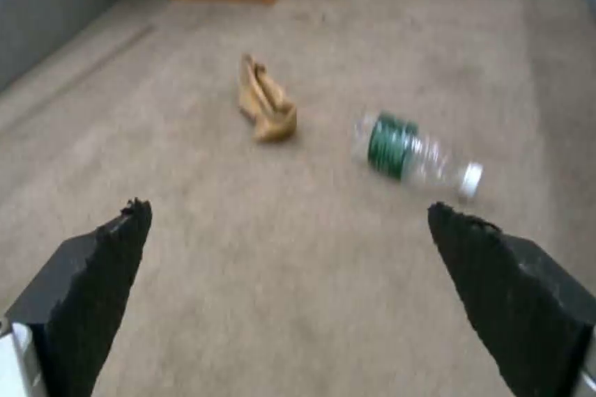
**Question:** Actual length of the tan paper, please. [m] No need to be exact. Answer in JSON.
**Answer:** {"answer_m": 0.17}

**Question:** Along the viewing direction, how far away is the tan paper? [m] No need to be exact. Answer in JSON.
**Answer:** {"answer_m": 0.59}

